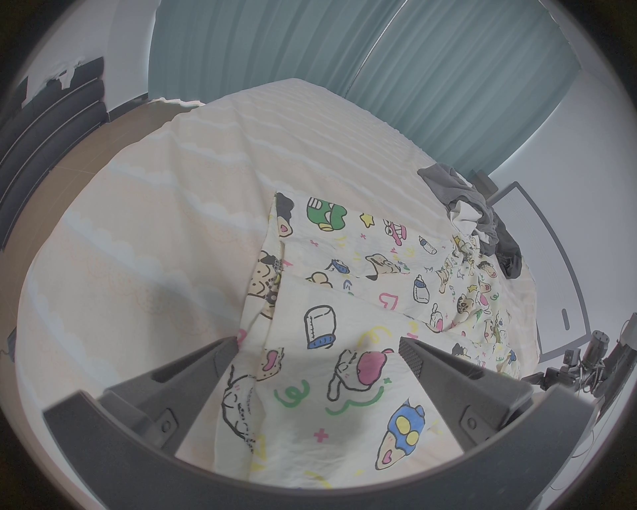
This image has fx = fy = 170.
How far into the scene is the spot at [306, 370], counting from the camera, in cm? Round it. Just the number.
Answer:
9
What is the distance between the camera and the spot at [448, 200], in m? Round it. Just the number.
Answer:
0.45
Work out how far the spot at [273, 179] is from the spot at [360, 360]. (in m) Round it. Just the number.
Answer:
0.20
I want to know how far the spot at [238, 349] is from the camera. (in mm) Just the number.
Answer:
91
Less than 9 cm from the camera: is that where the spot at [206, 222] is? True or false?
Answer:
false
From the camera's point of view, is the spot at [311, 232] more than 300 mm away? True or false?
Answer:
false
